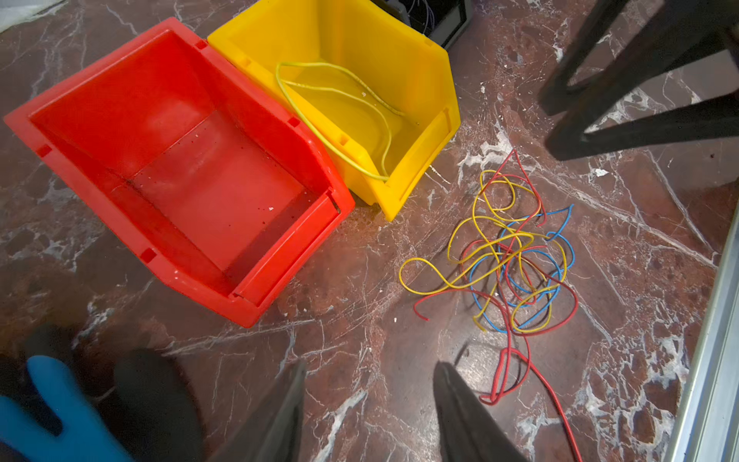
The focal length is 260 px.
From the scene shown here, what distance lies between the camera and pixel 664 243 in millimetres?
277

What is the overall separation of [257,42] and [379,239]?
0.187 m

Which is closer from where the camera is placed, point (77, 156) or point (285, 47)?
point (77, 156)

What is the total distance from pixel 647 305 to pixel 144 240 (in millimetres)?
418

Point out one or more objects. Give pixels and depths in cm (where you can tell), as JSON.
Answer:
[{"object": "brown marble tabletop", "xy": [340, 340], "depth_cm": 21.3}, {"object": "blue glove", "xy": [60, 395]}, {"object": "yellow plastic bin", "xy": [399, 60], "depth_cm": 23.1}]

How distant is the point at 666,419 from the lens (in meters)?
0.225

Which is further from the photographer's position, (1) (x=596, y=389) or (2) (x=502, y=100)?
(2) (x=502, y=100)

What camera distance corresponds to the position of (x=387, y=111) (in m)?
0.280

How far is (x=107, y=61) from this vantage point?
0.173 meters

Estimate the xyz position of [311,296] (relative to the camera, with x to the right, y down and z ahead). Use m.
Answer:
(-0.048, 0.054, 0.220)

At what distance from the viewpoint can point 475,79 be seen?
12.30 inches

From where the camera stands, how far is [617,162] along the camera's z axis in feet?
0.986

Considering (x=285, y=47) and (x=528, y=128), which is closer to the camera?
(x=285, y=47)

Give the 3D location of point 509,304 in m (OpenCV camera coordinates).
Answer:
(0.130, 0.065, 0.238)

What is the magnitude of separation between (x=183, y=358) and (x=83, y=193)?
0.124m

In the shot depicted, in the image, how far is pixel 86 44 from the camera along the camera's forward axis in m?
0.264

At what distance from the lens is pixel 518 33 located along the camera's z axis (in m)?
0.344

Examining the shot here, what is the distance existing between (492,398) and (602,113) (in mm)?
205
